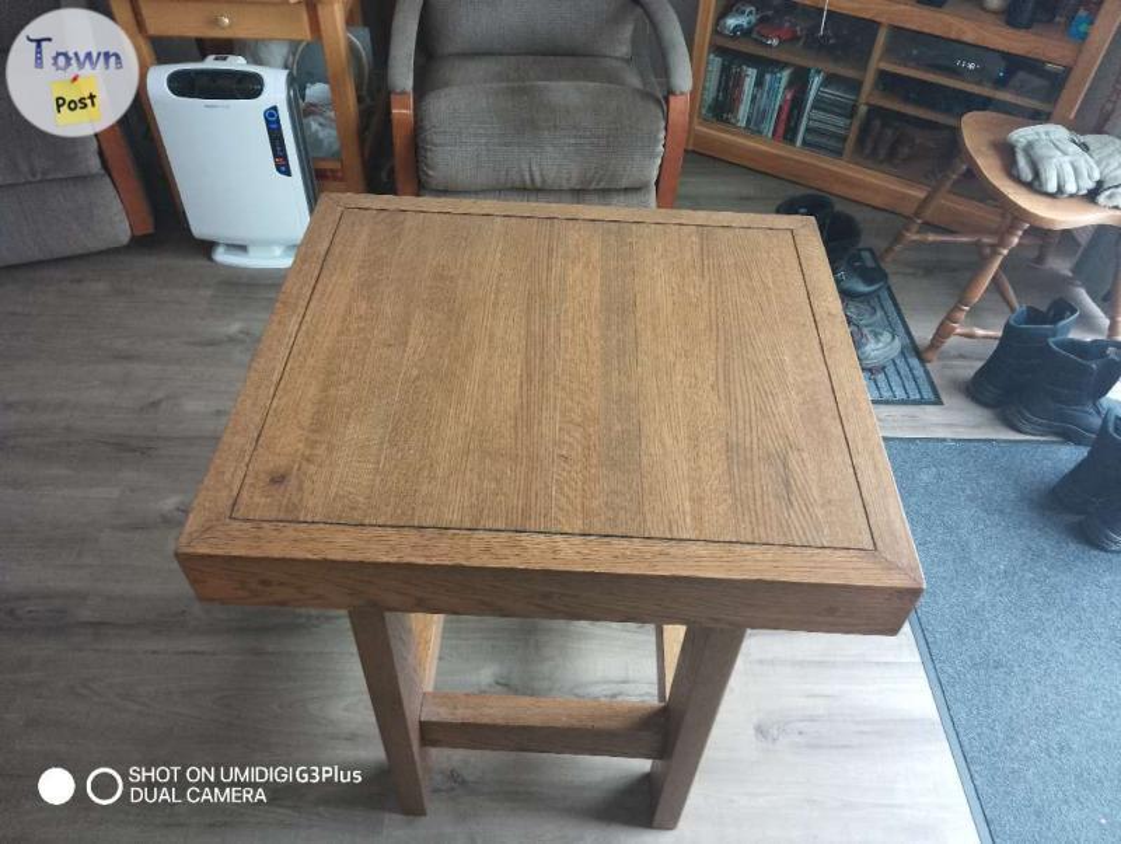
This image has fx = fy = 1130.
the armchair cushion at [537, 136] or point [74, 595] farther away: The armchair cushion at [537, 136].
real distance the armchair cushion at [537, 136] to the white air purifier at [237, 157]: 68 cm.
3D dist the work glove at [1053, 160] to the black shoe at [1019, 352]: 40 cm.
